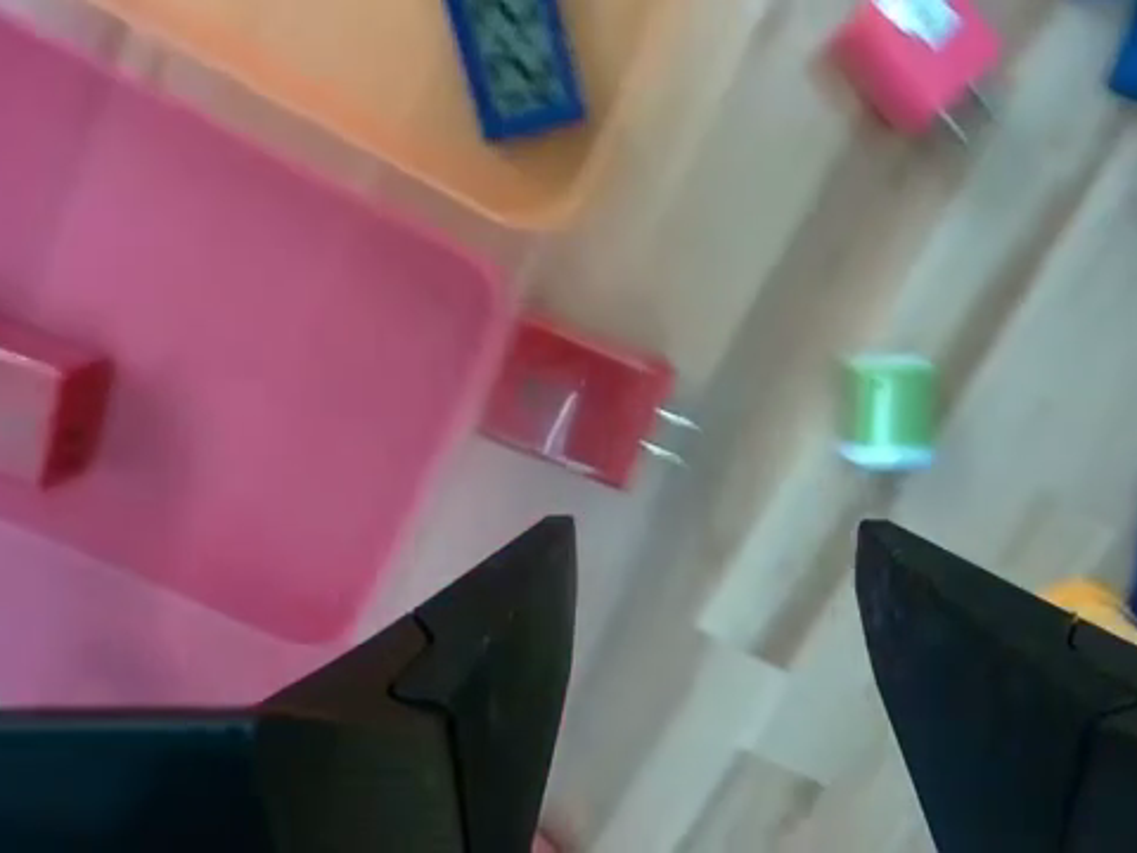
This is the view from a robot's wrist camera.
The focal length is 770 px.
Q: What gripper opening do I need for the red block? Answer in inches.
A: About 2.1 inches.
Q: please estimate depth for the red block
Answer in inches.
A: About 10.1 inches.
